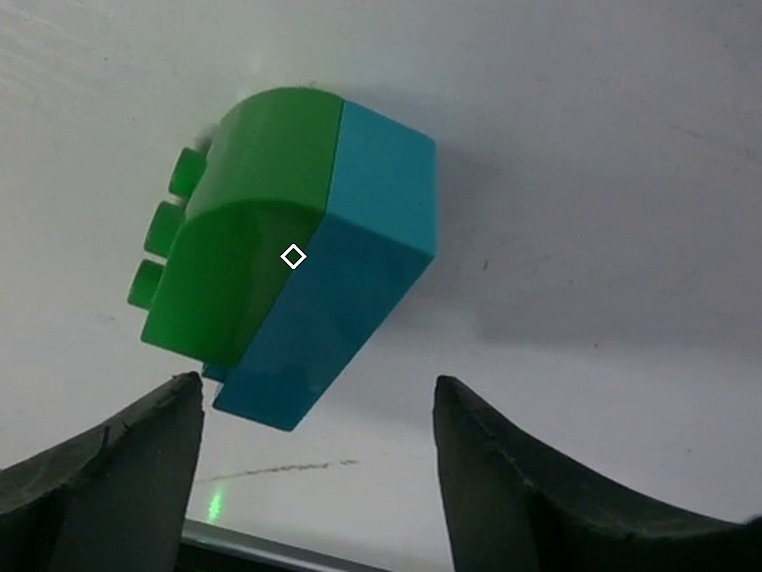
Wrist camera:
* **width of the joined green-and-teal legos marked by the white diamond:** 5 centimetres
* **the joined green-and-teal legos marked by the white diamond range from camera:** 10 centimetres
